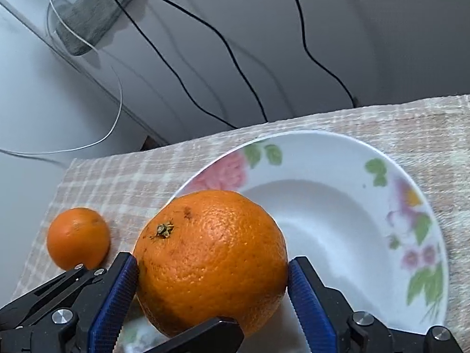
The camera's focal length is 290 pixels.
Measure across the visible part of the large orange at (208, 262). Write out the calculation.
Actual size: about 6.1 cm
Edges: (139, 263), (287, 262)
Apparent size = sqrt((287 - 139)^2 + (263 - 262)^2) = 148 px
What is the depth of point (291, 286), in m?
0.11
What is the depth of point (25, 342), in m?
0.06
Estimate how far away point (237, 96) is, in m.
0.47
